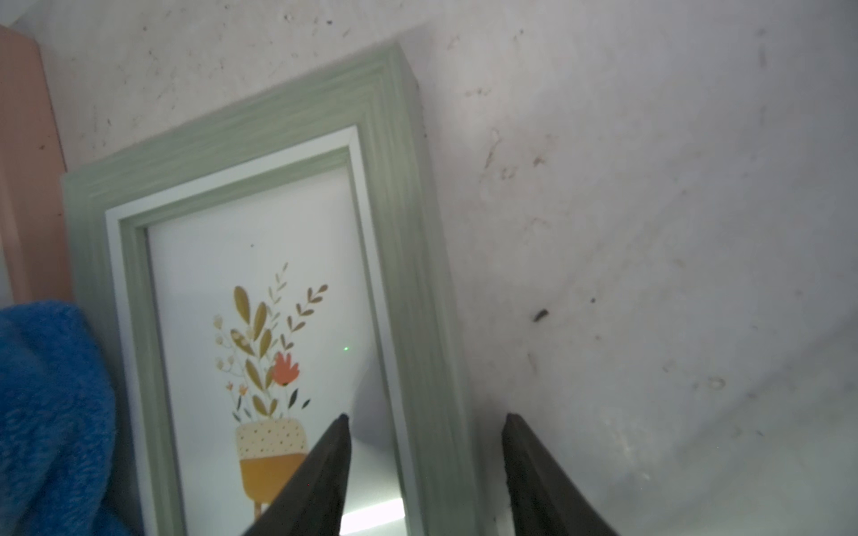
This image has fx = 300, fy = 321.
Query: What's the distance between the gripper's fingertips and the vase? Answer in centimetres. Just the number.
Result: 6.2
